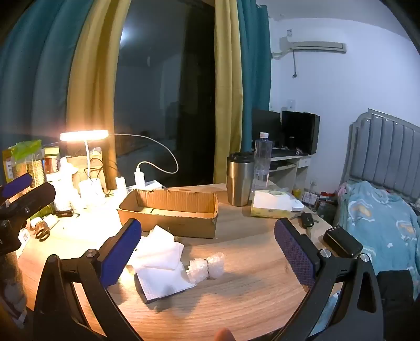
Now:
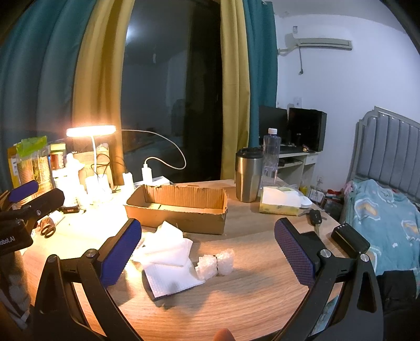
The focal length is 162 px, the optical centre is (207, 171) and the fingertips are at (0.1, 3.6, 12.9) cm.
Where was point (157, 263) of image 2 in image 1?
[149, 266]
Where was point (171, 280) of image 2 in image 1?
[163, 283]
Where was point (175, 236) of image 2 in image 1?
[166, 240]
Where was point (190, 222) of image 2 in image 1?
[182, 226]
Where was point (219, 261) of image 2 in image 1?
[210, 265]
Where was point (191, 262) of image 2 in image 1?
[182, 266]
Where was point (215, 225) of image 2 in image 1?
[206, 229]
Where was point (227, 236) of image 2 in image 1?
[219, 240]
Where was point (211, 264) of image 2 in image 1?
[201, 267]
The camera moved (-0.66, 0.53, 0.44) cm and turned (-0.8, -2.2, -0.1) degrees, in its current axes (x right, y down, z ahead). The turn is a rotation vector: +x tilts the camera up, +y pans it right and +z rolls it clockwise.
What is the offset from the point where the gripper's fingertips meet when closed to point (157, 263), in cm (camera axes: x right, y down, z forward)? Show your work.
Match in image 1: (149, 266)
Lens distortion: too large to triangulate
Estimated depth ≈ 24.5 cm
Right of the camera ≈ -8.9 cm
Down from the camera ≈ 16.3 cm
From the fingertips = (right, down, depth) - fingertips = (-8.9, 16.3, 24.5) - (0.1, 3.6, 12.9) = (-9.0, 12.7, 11.6) cm
Is that point where the fingertips would close? no
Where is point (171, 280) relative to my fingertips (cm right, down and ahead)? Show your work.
Match in image 1: (163, 283)
Lens distortion: too large to triangulate
Estimated depth ≈ 22.6 cm
Right of the camera ≈ -6.1 cm
Down from the camera ≈ 18.6 cm
From the fingertips = (right, down, depth) - fingertips = (-6.1, 18.6, 22.6) - (0.1, 3.6, 12.9) = (-6.2, 15.0, 9.7) cm
Is that point where the fingertips would close? no
